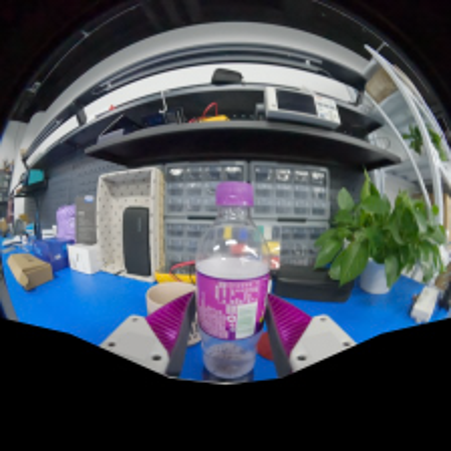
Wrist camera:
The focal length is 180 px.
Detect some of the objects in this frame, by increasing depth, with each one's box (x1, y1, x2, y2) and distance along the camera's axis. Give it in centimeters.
beige mug: [147, 282, 201, 346], 28.0 cm
black plastic case: [272, 266, 354, 302], 37.7 cm
white box: [68, 244, 103, 274], 45.1 cm
black rectangular speaker: [123, 207, 151, 276], 48.0 cm
clear plastic drawer cabinet: [250, 161, 330, 219], 53.0 cm
clear plastic drawer cabinet: [165, 161, 248, 217], 55.4 cm
beige pegboard box: [97, 167, 165, 282], 56.0 cm

